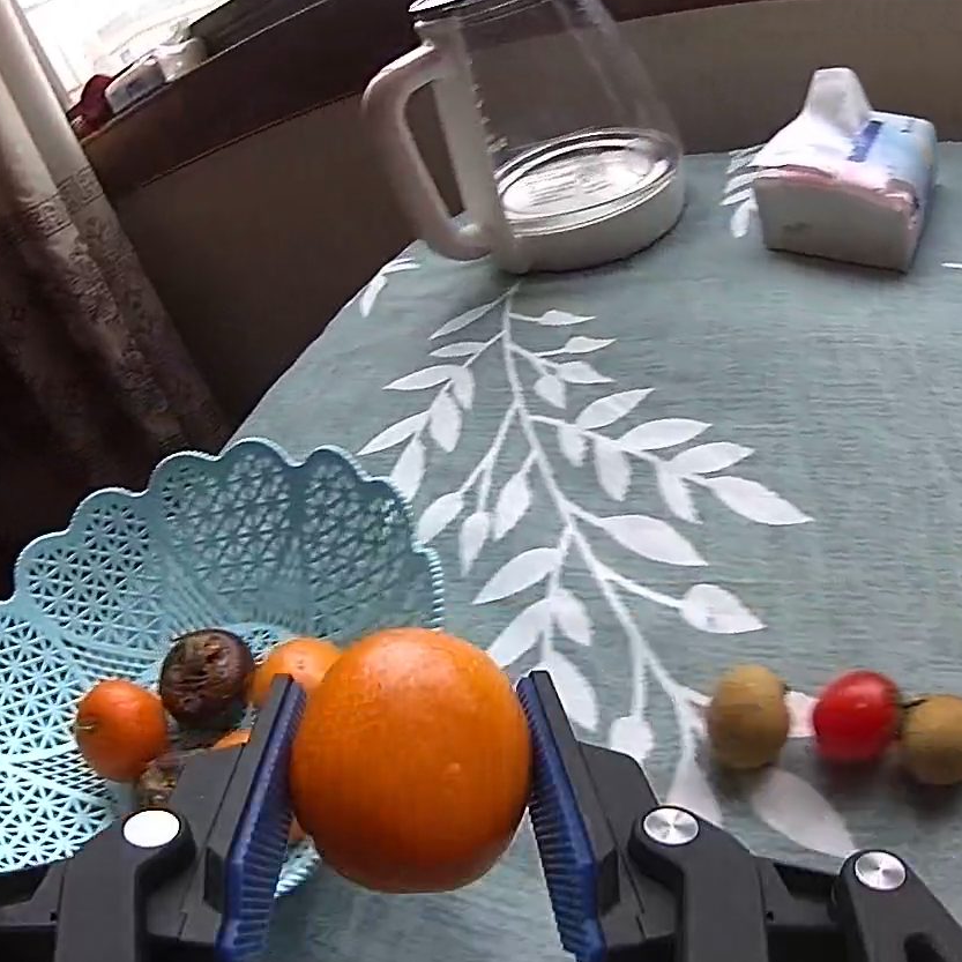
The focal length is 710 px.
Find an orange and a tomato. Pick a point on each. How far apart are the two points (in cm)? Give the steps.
Orange: at (414, 752), depth ≈ 9.2 cm
Tomato: at (856, 710), depth ≈ 15.9 cm
Difference in the image plane ≈ 12.1 cm
Depth difference = 15.9 - 9.2 = 6.7 cm
Distance = √(difference in the image plane² + depth difference²) = √(12.1² + 6.7²) = 13.8 cm
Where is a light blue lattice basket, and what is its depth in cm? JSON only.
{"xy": [259, 544], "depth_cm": 30.7}
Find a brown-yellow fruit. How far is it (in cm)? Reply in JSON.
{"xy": [747, 716], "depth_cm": 17.3}
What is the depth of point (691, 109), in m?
0.54
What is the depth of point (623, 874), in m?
0.07
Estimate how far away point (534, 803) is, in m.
0.10
